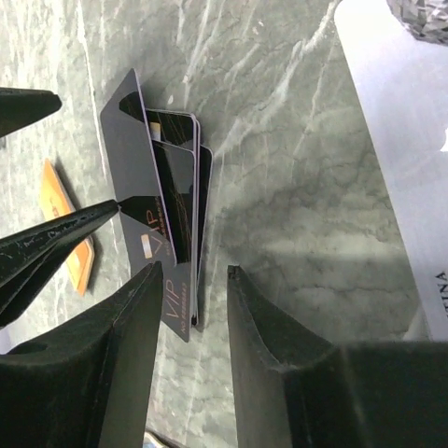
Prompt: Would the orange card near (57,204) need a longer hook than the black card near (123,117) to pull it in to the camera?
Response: Yes

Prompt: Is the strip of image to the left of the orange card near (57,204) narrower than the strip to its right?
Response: Yes

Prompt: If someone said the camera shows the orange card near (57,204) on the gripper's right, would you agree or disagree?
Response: Disagree

